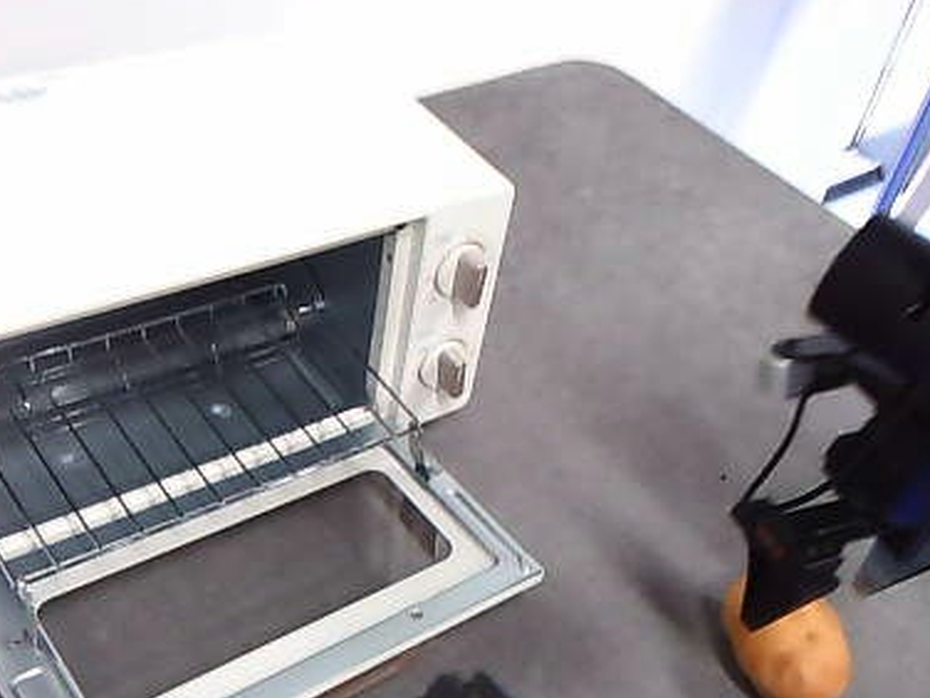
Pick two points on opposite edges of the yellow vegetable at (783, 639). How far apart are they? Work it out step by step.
Real size ≈ 6.4 cm
Opposite edges: (735, 657), (839, 620)
Size in pixels = sqrt((839 - 735)^2 + (657 - 620)^2) = 110 px
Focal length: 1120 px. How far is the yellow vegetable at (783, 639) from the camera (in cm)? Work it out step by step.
Depth = focal length * real size / size in pixels = 1120 * 6.4 / 110 = 65.2 cm
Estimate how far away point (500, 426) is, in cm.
79.6
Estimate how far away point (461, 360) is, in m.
0.737
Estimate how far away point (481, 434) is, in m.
0.789
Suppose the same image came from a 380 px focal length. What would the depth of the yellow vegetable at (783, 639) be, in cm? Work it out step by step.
Depth = focal length * real size / size in pixels = 380 * 6.4 / 110 = 22.1 cm
